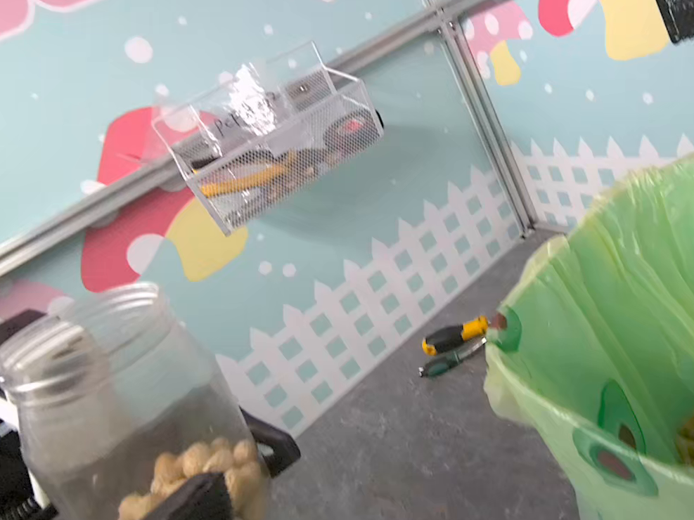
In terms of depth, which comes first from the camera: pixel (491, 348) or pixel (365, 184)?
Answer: pixel (491, 348)
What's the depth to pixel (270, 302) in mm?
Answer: 826 mm
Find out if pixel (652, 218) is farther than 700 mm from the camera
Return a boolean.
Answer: false
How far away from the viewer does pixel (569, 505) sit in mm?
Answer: 425 mm
